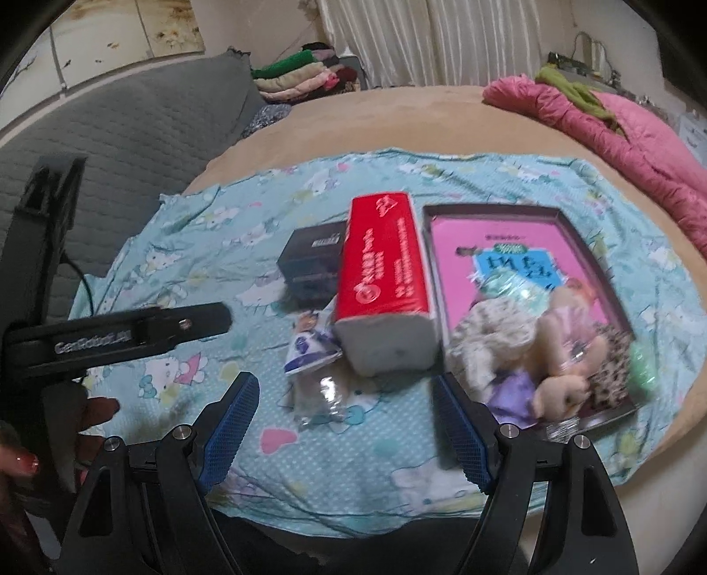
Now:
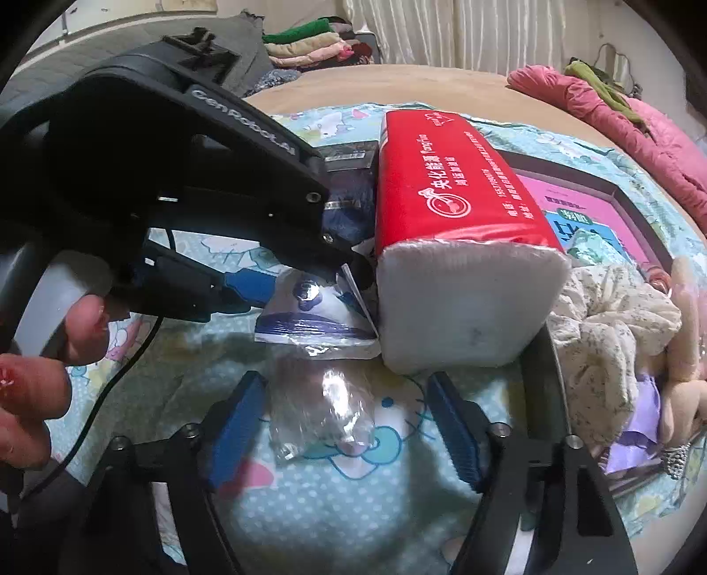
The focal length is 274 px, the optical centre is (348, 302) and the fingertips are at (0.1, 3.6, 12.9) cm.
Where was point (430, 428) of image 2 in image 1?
[382, 406]
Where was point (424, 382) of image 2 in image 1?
[379, 381]
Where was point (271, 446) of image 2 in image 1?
[295, 420]
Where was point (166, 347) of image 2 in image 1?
[223, 372]
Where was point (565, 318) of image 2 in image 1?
[464, 337]
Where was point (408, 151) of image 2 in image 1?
[356, 249]
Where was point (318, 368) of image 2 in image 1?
[318, 377]
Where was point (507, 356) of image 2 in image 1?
[426, 362]
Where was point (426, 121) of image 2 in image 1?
[375, 211]
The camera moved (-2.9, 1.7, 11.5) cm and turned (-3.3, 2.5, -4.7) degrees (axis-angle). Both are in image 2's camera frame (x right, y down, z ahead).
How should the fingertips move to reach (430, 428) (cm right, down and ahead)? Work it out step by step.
In image 1: (382, 406)
Lens distortion: too large to triangulate
Depth ≈ 12.2 cm
Right of the camera ≈ 4.1 cm
Down from the camera ≈ 6.3 cm
Offset = (right, down, depth) − fingertips = (4.1, 6.3, 12.2) − (0.1, 3.6, 12.9) = (4.0, 2.7, -0.7) cm
Between the fingers? no
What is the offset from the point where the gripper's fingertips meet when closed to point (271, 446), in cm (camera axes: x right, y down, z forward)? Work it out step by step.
In image 1: (295, 420)
Lens distortion: too large to triangulate
Depth ≈ 12.2 cm
Right of the camera ≈ -3.9 cm
Down from the camera ≈ 7.3 cm
Offset = (right, down, depth) − fingertips = (-3.9, 7.3, 12.2) − (0.1, 3.6, 12.9) = (-4.0, 3.7, -0.7) cm
Between the fingers? no
